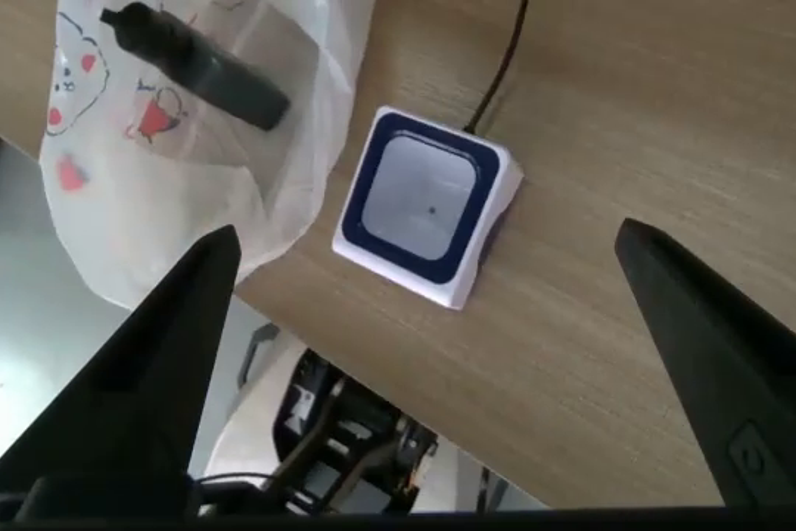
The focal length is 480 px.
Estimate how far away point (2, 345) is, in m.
1.59
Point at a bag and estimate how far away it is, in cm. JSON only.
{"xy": [161, 170], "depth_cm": 41.5}
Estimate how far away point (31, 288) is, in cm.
155.9
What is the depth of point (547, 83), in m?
0.32
